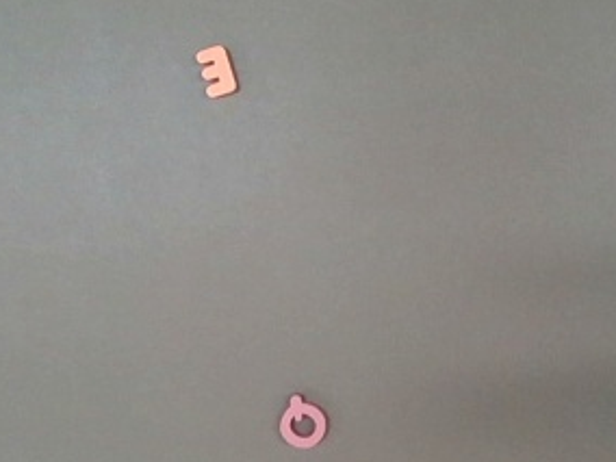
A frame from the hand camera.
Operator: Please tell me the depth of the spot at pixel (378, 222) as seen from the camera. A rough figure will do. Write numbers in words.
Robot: fifty-nine centimetres
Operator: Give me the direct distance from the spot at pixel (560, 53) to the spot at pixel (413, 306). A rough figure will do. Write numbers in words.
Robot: twenty centimetres
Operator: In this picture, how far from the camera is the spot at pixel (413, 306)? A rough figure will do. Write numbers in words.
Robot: fifty-nine centimetres
